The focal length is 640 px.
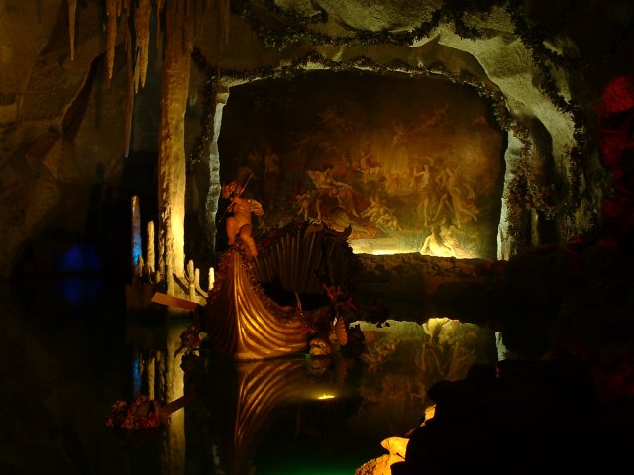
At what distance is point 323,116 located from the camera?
14383 mm

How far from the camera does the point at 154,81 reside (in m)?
20.0

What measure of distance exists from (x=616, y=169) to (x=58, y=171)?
37.9 feet

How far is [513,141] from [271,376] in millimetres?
9822

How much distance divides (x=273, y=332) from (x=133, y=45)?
8670 mm

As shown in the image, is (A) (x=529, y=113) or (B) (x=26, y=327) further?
(A) (x=529, y=113)

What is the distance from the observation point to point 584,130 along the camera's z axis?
11266mm

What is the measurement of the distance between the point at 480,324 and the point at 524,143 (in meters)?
5.59

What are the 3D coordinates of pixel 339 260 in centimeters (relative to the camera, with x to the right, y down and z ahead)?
(28, 29, 798)

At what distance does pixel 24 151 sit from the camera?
43.3 ft

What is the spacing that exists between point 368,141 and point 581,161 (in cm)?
462

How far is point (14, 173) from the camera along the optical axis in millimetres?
13289

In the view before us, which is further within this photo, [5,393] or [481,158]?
[481,158]

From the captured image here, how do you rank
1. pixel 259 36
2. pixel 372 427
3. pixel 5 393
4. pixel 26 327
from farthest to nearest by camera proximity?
pixel 259 36 > pixel 26 327 > pixel 5 393 > pixel 372 427

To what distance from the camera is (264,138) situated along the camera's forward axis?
14383mm

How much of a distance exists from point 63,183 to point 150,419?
470 inches

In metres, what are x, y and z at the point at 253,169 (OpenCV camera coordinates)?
(-1.43, -1.52, 14.34)

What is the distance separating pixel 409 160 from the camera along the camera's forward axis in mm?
14297

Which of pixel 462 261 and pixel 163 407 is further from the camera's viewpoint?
pixel 462 261

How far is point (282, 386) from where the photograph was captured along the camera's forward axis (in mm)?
5641

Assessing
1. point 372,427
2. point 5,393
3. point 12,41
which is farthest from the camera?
point 12,41

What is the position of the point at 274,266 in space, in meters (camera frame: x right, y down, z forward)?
(-0.54, 0.37, 8.22)

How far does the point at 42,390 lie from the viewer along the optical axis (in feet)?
18.1
